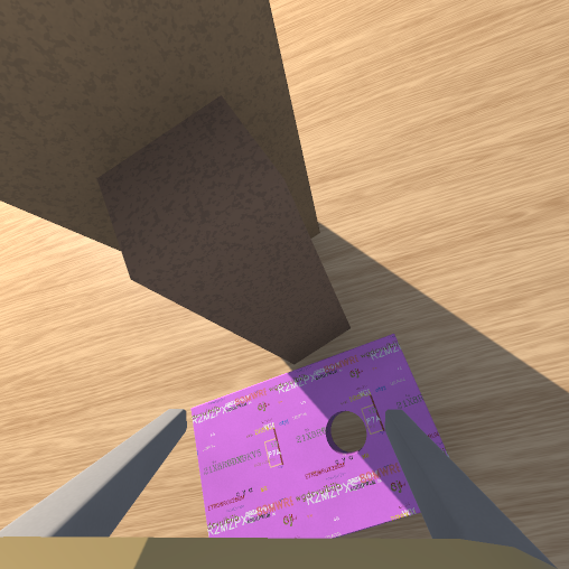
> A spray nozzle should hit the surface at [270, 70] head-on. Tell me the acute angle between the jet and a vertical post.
approximately 76 deg
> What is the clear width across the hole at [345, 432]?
approximately 2.2 cm
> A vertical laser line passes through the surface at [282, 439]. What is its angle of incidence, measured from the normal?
approximately 0 deg
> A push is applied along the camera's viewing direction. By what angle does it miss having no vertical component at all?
approximately 60 deg
